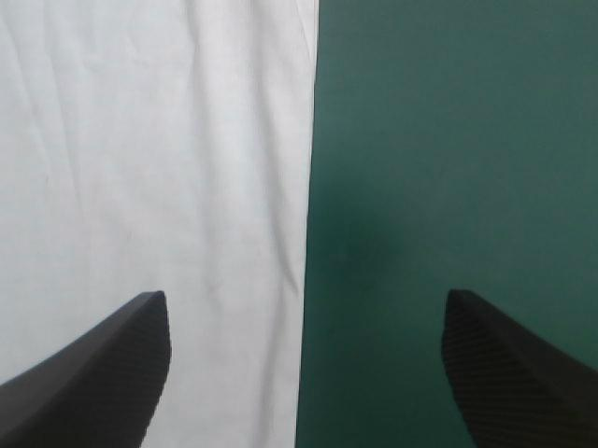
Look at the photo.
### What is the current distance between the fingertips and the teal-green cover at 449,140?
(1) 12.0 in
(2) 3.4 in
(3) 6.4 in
(3) 6.4 in

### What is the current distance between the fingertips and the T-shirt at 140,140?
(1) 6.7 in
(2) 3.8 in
(1) 6.7 in

